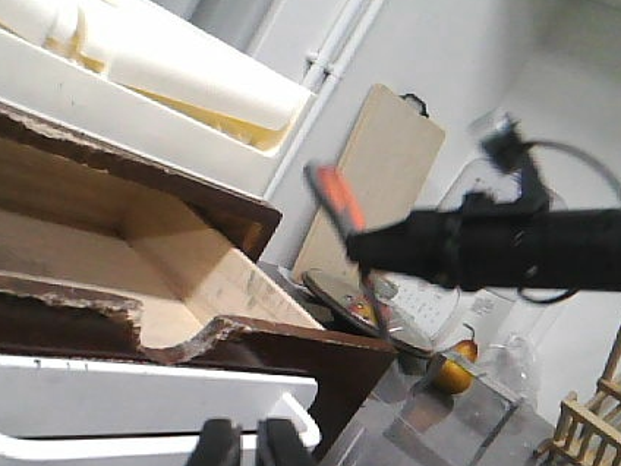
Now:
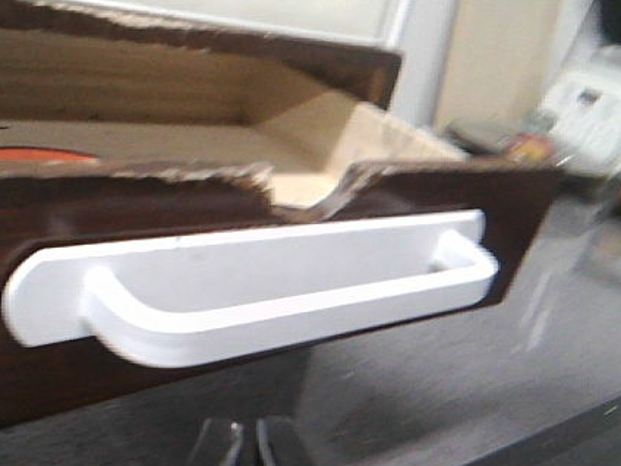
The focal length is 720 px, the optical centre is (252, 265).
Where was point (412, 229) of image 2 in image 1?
[256, 386]
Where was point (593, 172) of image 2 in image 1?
[420, 345]
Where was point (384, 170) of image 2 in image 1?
[245, 327]
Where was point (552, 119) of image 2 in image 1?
[394, 289]
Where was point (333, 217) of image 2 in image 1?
[190, 361]
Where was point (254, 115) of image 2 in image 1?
[131, 230]
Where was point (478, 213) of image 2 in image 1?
[313, 381]
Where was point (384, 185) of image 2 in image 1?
[242, 340]
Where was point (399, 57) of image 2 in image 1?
[279, 215]
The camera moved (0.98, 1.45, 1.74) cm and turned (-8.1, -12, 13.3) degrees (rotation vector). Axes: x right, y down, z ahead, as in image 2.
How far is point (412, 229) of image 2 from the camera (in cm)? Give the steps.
Same point in image 1: (256, 386)
Lens distortion: small
With the camera's turn undone = (256, 386) rotated by (8.1, 12, -13.3) degrees = (424, 264)
Parallax in y = 264 - 229 = 35 px
Pixels from centre = 264 - 265 = -1 px
Depth = (focal length * move down - pixels from centre * move ahead) / parallax = (720 * 1.45 - (-1) * 1.74) / 35 = (1044 - (-1.74)) / 35 = 1045.74 / 35 = 29.9 cm
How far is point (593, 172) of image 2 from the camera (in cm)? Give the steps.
Same point in image 1: (420, 345)
Lens distortion: small
With the camera's turn undone = (420, 345) rotated by (8.1, 12, -13.3) degrees = (591, 183)
Parallax in y = 183 - 172 = 11 px
Pixels from centre = 183 - 265 = -82 px
Depth = (focal length * move down - pixels from centre * move ahead) / parallax = (720 * 1.45 - (-82) * 1.74) / 11 = (1044 - (-142.68)) / 11 = 1186.68 / 11 = 107.9 cm
